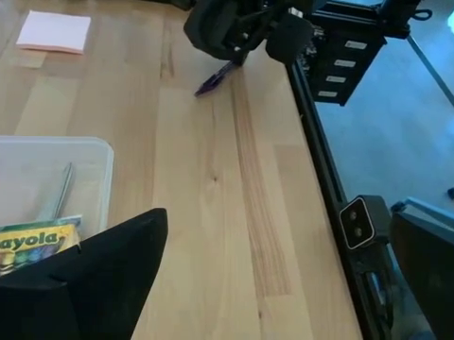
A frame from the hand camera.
The pen at column 216, row 77 stays put; to reach it, must the yellow-green crayon box at column 17, row 247 move farther from the camera or closer to it?
A) closer
B) farther
B
Quick check: does the pen at column 216, row 77 need to move right to match the stationary gripper's horizontal position?
A) No
B) Yes
B
Tell me: which way should the gripper move sideways to avoid the yellow-green crayon box at column 17, row 247, left or right?
A) left
B) right
B
Where is the yellow-green crayon box at column 17, row 247 vertically in the frame compared to the pen at column 216, row 77, up or down?
A) down
B) up
A
